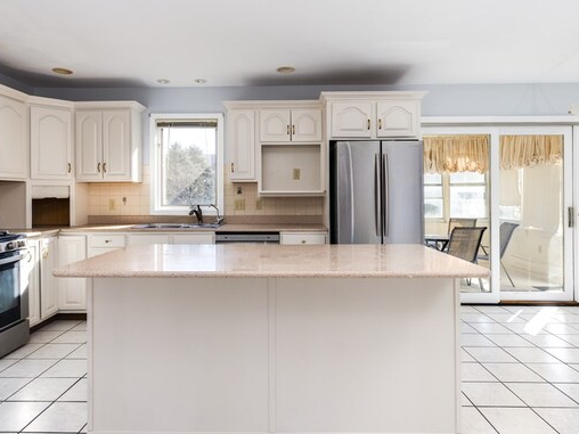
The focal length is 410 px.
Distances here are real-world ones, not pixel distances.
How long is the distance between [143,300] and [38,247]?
2.20 meters

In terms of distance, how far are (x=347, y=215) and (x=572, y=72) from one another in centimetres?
272

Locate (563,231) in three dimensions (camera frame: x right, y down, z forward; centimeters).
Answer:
(307, 17, 468)

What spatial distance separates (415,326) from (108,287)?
4.87 ft

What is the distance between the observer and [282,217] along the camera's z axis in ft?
15.1

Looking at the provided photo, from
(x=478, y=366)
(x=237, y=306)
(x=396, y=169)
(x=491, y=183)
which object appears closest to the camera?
(x=237, y=306)

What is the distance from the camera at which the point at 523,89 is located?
178 inches

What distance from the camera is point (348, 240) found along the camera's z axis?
384 cm

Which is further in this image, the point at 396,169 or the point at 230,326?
the point at 396,169

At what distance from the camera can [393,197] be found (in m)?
3.82

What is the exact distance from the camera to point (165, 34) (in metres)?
3.11

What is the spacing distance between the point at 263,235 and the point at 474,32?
2431 mm

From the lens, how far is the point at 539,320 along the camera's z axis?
4.07 m

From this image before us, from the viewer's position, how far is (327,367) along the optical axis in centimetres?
199

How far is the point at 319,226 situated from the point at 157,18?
251 cm

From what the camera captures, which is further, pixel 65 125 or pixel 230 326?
pixel 65 125

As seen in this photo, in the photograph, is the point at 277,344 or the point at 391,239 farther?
the point at 391,239

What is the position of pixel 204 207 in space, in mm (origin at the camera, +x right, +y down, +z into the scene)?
(-962, -103, 4581)

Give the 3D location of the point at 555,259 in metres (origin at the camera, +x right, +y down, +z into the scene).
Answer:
(3.02, 0.48, 4.74)

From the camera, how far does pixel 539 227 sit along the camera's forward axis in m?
4.73

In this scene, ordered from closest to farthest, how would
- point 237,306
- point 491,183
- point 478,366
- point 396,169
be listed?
point 237,306
point 478,366
point 396,169
point 491,183

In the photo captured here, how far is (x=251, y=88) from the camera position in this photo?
14.9 ft

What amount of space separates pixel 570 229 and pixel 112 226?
5033 millimetres
